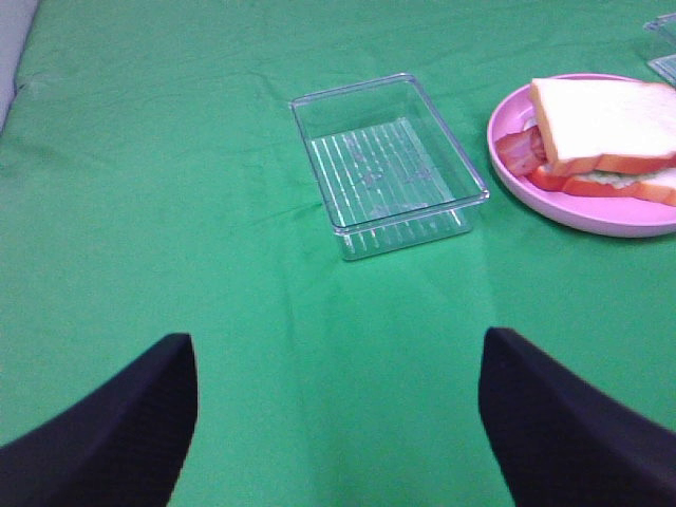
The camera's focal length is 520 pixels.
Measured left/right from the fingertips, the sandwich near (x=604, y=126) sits 242mm to the right.
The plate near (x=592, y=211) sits 412mm from the gripper's fingertips.
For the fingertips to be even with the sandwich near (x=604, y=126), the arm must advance 360mm.
